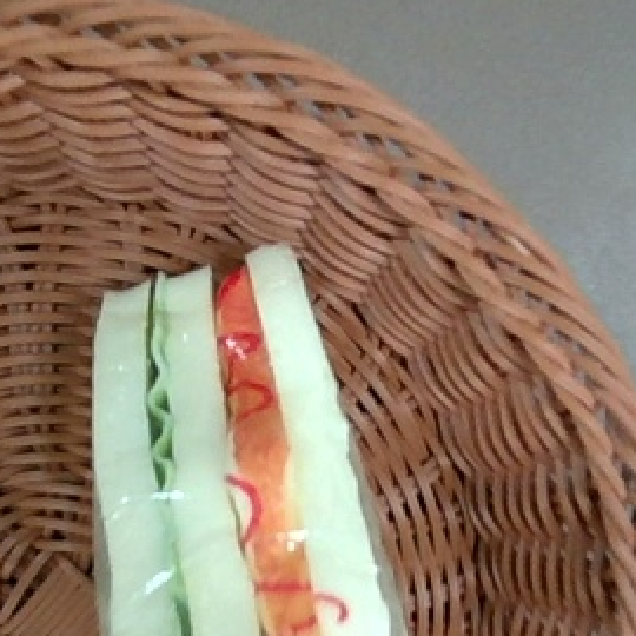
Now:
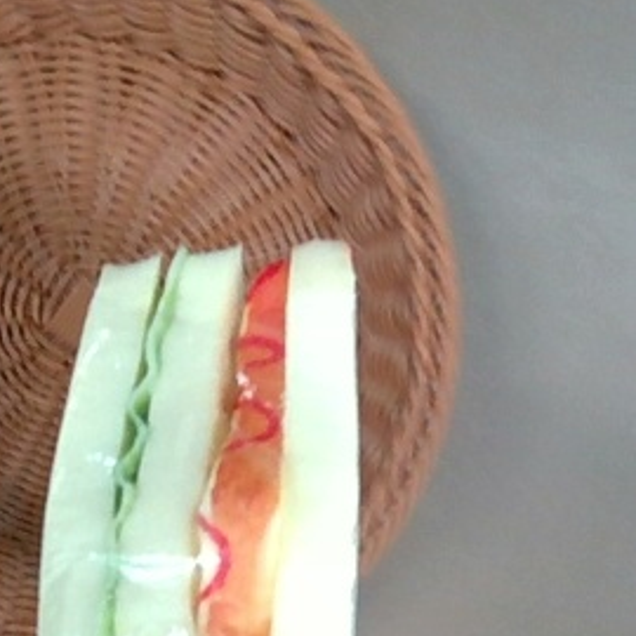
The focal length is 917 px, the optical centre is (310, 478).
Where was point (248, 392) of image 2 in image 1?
moved
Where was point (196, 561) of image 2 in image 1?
moved
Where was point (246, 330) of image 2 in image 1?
moved
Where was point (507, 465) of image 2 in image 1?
out of view
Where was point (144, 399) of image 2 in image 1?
moved
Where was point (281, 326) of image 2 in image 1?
moved
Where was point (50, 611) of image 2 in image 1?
moved
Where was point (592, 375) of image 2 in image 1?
out of view
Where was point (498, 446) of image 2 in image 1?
out of view
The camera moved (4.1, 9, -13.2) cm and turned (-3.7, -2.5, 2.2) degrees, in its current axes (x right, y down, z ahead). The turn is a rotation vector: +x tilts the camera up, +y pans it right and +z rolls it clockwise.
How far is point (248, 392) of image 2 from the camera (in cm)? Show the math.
Match in image 1: it moved, so can't triangulate
Depth ≈ 13.4 cm
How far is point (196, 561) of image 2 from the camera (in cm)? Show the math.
Match in image 1: it moved, so can't triangulate
Depth ≈ 12.5 cm
